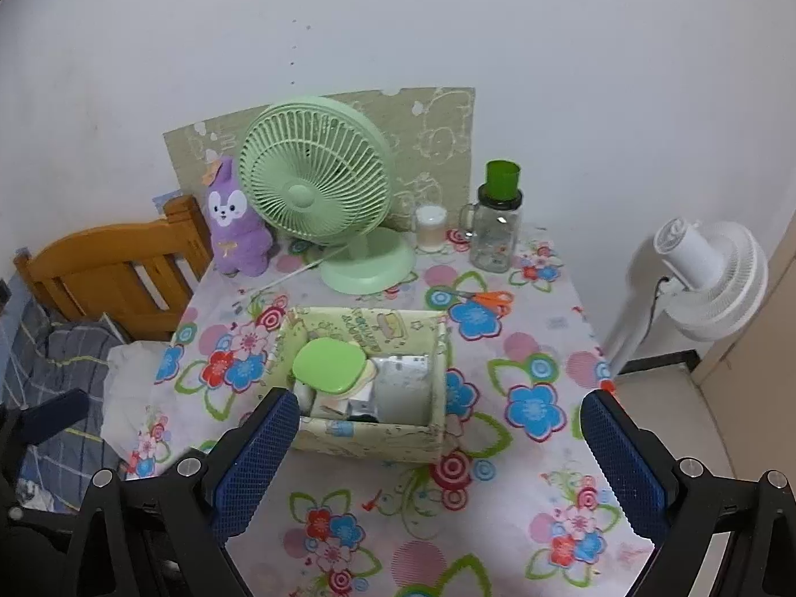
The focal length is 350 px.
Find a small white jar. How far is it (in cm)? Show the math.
Location: (431, 228)
Opposite edges: (430, 205), (430, 252)
Apparent size = 252 − 205 = 47 px
Real size ≈ 8.6 cm
Depth = focal length × real size / apparent size = 350 × 8.6 / 47 = 64.0 cm
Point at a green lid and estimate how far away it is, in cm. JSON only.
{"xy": [329, 365], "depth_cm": 40.4}
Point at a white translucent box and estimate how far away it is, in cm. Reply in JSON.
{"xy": [405, 388], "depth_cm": 36.3}
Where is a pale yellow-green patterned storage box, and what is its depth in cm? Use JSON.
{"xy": [373, 439], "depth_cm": 31.9}
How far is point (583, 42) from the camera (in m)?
0.454
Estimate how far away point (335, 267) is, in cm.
59.5
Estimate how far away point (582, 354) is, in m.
0.486
